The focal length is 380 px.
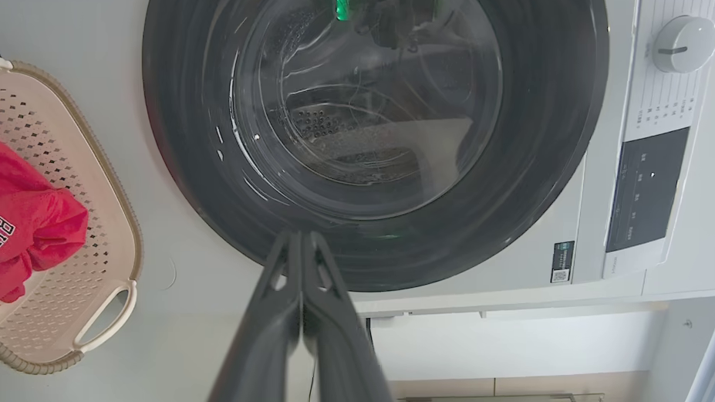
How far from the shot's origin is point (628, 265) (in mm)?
530

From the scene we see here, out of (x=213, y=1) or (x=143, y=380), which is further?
(x=143, y=380)

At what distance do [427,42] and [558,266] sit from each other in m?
0.334

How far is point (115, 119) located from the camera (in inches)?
16.81

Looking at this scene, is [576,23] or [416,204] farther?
[416,204]

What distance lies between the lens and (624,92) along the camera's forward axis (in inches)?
16.81

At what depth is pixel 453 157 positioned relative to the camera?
0.464 m

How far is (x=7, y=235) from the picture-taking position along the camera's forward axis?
293 millimetres

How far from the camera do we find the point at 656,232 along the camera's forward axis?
510mm

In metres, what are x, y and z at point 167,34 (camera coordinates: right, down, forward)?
(-0.194, -0.172, 0.366)

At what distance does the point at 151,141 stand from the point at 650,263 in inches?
25.95

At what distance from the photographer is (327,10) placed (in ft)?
1.376

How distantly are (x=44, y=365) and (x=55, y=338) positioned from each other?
0.048 m

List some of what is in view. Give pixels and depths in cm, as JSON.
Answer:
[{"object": "door", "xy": [376, 92], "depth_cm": 46.2}]

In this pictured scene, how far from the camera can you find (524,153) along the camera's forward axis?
1.395 feet

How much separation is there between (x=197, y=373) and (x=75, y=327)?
508 millimetres

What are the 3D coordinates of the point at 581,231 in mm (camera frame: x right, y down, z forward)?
(276, 38, 503)
